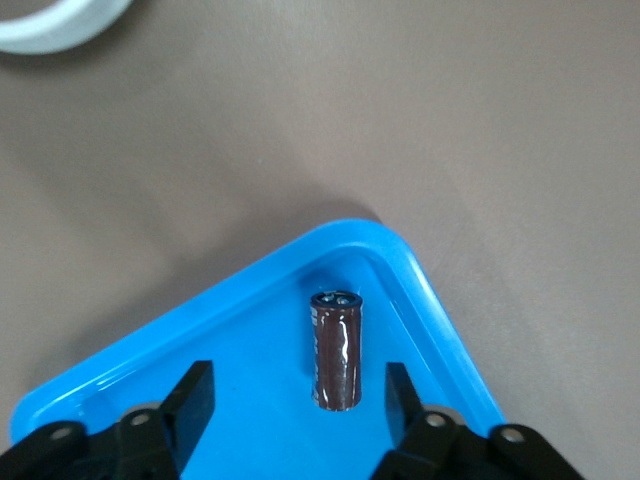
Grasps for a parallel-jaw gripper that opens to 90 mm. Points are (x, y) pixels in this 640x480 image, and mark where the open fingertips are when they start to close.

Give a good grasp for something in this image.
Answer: [[298, 341], [378, 342]]

